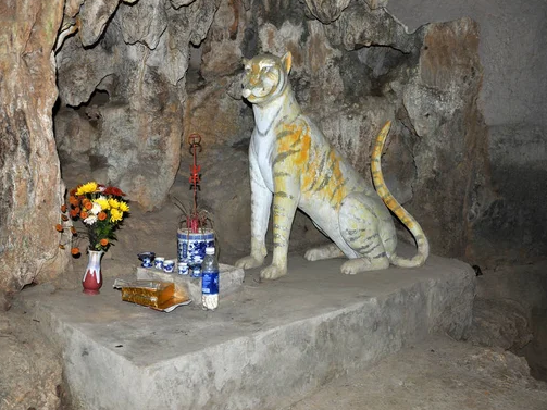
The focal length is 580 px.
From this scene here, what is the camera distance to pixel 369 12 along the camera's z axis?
6.18m

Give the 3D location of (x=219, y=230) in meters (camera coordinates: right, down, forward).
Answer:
(-0.60, 0.27, 6.33)

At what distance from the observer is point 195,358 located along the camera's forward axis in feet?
11.1

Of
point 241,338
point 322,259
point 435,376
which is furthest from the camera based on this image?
point 322,259

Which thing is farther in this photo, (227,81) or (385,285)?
(227,81)

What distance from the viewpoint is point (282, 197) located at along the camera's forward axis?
487cm

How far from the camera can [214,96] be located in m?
6.85

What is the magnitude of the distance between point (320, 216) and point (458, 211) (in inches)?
87.0

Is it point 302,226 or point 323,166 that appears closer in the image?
point 323,166

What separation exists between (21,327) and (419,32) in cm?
490

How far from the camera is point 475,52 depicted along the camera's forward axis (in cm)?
638

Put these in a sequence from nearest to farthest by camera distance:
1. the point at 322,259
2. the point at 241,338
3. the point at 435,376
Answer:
the point at 241,338, the point at 435,376, the point at 322,259

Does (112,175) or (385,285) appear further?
(112,175)

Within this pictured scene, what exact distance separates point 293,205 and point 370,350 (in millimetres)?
1339

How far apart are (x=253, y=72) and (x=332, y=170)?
1105mm

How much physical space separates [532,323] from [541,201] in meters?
1.40

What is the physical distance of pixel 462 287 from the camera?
224 inches

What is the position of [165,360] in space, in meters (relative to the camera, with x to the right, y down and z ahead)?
(-0.61, 0.88, 3.26)

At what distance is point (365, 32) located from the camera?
6.27m

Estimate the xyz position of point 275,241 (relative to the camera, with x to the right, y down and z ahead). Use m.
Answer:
(0.02, 0.32, 4.99)

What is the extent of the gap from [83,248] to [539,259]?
522 centimetres

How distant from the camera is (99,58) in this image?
19.9 feet

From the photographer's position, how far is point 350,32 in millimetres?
6315
